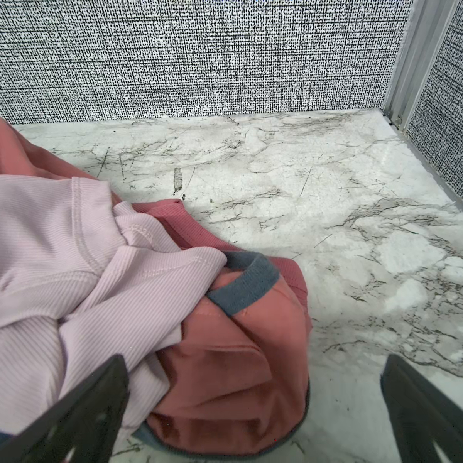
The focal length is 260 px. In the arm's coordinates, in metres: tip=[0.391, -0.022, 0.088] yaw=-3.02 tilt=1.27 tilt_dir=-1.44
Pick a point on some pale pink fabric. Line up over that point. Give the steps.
Pale pink fabric: pixel (42, 280)
Going straight down, the gripper lands at: (256, 402)
Error right in the image ≈ -0.115 m
Error up in the image ≈ 0.049 m
Image right, in the arm's axes = (cos(yaw), sin(yaw)) = (cos(-3.02), sin(-3.02)) = (-0.993, -0.121)
Image up, in the arm's axes = (-sin(yaw), cos(yaw)) = (0.121, -0.993)
Move = error right × image right + error up × image up = -0.115 × (-0.993, -0.121) + 0.049 × (0.121, -0.993) = (0.120, -0.035) m
Target = tip + move = (0.391, -0.022) + (0.120, -0.035) = (0.511, -0.057) m
Length of the move = √(0.120² + (-0.035)²) = 0.125 m
Lined up to begin with (within 0.02 m)? 0.125 ≥ 0.02, so no
